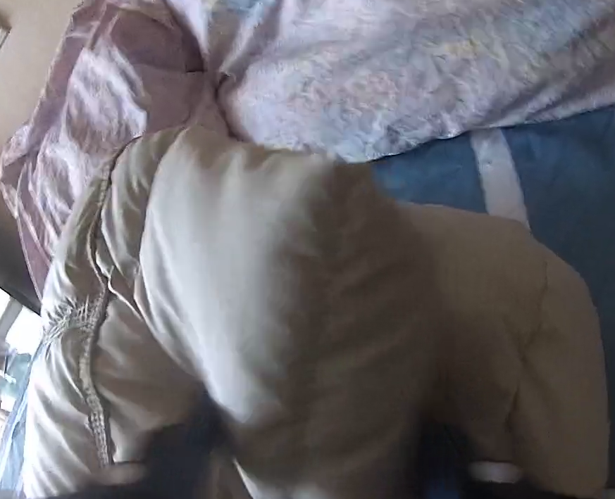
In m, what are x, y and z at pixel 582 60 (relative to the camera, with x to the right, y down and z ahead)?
(0.197, -0.141, 0.244)

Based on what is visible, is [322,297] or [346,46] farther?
[346,46]

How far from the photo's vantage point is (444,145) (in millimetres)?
355

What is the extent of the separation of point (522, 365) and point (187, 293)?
9.8 centimetres

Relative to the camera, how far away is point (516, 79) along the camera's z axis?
0.901 feet

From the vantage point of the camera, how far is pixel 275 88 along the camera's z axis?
0.386m

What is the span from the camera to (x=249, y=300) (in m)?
0.097

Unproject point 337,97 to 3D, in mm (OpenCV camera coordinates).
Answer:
(26, -131, 353)

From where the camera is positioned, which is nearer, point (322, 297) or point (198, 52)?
point (322, 297)

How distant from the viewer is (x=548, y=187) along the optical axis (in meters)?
0.270

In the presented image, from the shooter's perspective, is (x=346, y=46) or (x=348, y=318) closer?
(x=348, y=318)

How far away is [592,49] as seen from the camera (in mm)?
235

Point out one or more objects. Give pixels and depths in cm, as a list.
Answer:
- purple crumpled blanket [451,3]: 25.3 cm

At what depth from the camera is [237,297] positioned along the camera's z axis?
9.8cm

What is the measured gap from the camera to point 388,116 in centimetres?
34.3

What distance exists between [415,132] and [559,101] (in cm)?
12.5

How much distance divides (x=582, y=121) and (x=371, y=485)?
32.2 centimetres

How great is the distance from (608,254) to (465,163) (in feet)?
0.489
